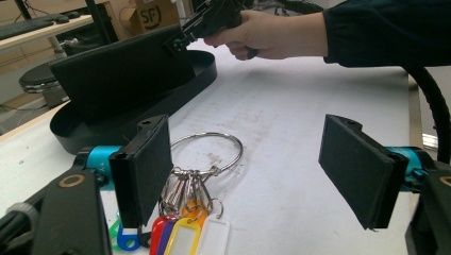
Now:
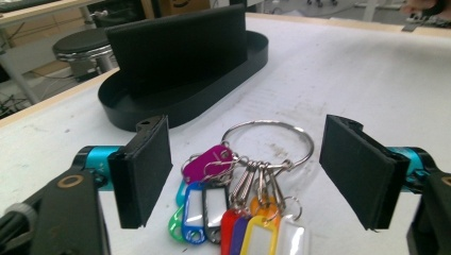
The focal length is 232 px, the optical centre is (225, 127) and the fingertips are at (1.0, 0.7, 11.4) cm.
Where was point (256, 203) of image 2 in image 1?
[185, 207]
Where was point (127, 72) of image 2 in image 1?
[78, 102]
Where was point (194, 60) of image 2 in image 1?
[142, 82]
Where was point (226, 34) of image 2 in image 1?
[169, 55]
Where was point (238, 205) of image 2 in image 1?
[169, 211]
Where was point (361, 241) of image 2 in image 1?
[272, 229]
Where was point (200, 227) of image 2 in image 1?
[135, 235]
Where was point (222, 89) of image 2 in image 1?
[172, 107]
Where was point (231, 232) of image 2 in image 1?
[159, 235]
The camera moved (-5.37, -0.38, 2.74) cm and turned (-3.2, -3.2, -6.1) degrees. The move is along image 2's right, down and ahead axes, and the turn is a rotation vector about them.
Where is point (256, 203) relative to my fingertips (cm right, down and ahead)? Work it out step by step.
Match in image 1: (185, 207)
Lens distortion: small
Corrected for the turn = (185, 207) rotated by (3.2, 3.2, 6.1) degrees = (191, 188)
Disparity in x = 191 - 256 = -65 px
Pixels from centre = 191 - 225 = -34 px
Depth = (focal length * move right - pixels from centre * move ahead) / disparity = (232 * (-5.37) - (-34) * 2.74) / (-65) = (-1245.84 - (-93.16)) / (-65) = -1152.68 / (-65) = 17.7 cm
Right of the camera = (x - centre x) * depth / focal length = (256 - 225) * 17.7 / 232 = 2.4 cm
Down from the camera = (y - centre y) * depth / focal length = (203 - 127) * 17.7 / 232 = 5.8 cm
From the fingertips = (right, down, depth) - fingertips = (2.4, 5.8, 17.7) - (1.0, 0.7, 11.4) = (1.4, 5.1, 6.3) cm
If I closed now, would that point be between the fingertips? no
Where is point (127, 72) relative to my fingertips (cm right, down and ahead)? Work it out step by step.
Match in image 1: (78, 102)
Lens distortion: small
Corrected for the turn = (78, 102) rotated by (3.2, 3.2, 6.1) degrees = (98, 75)
Disparity in x = 98 - 127 = -29 px
Pixels from centre = 98 - 225 = -127 px
Depth = (focal length * move right - pixels from centre * move ahead) / disparity = (232 * (-5.37) - (-127) * 2.74) / (-29) = (-1245.84 - (-347.98)) / (-29) = -897.86 / (-29) = 31.0 cm
Right of the camera ~ -13.3 cm
Down from the camera ~ -7.4 cm
From the fingertips = (right, down, depth) - fingertips = (-13.3, -7.4, 31.0) - (1.0, 0.7, 11.4) = (-14.3, -8.1, 19.6) cm
If I closed now, would that point be between the fingertips? no
